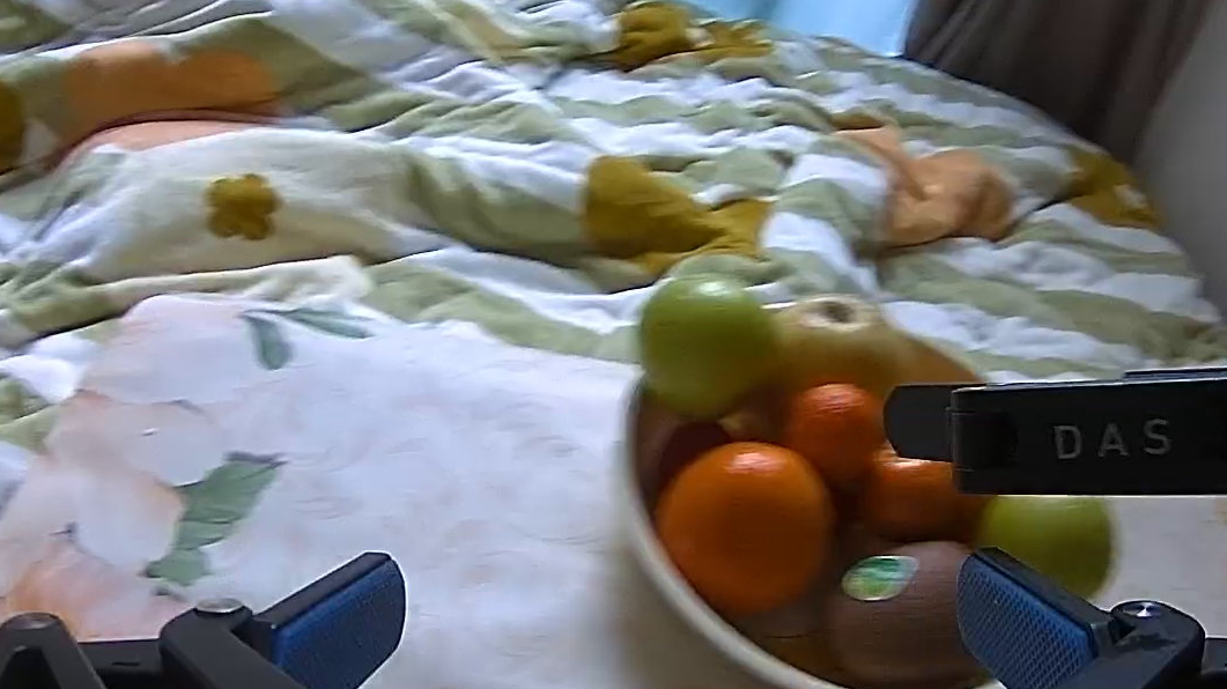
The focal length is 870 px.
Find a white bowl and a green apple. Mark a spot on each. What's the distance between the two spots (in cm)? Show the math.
White bowl: pixel (636, 424), depth ~ 30.9 cm
Green apple: pixel (708, 335), depth ~ 29.6 cm
Offset in the image plane ~ 4.0 cm
Depth offset = 30.9 - 29.6 = 1.3 cm
Distance = sqrt(offset in the image plane**2 + depth offset**2) = sqrt(4.0**2 + 1.3**2) = 4.2 cm
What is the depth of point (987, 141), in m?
1.08
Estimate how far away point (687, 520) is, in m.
0.27
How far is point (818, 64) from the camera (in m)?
1.11
